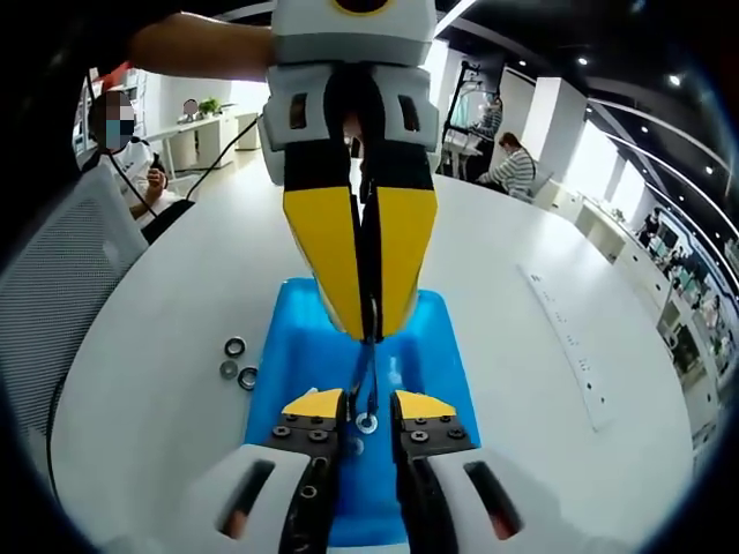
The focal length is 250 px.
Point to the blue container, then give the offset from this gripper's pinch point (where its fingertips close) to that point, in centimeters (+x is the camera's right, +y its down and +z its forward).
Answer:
(299, 346), offset (-6.2, -0.9, 6.2)

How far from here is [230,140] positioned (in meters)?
2.590

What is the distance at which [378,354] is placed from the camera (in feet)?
0.639

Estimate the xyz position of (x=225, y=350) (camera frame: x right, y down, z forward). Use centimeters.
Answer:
(-12.0, 5.6, 17.1)

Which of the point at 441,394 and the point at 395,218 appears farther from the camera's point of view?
the point at 441,394

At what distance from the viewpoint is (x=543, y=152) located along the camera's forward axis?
272.7 cm

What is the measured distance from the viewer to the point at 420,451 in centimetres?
6.4

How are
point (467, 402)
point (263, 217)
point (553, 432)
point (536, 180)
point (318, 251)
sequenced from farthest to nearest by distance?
1. point (536, 180)
2. point (263, 217)
3. point (553, 432)
4. point (467, 402)
5. point (318, 251)

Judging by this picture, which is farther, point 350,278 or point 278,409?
point 278,409

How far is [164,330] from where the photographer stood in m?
0.165

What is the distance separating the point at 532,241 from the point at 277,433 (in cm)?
57.1

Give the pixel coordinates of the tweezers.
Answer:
[373,383]

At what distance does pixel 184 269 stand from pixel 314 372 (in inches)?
7.97

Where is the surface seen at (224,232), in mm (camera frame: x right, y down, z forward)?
(-203, -69, 290)

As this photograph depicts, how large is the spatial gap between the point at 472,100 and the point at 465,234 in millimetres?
1739

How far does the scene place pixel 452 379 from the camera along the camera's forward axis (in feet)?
0.472

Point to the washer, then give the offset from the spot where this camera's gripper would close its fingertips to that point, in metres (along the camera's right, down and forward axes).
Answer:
[366, 423], offset (-0.007, 0.036, 0.024)

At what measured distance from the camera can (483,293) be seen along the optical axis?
11.23 inches

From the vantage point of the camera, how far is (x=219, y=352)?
168 millimetres
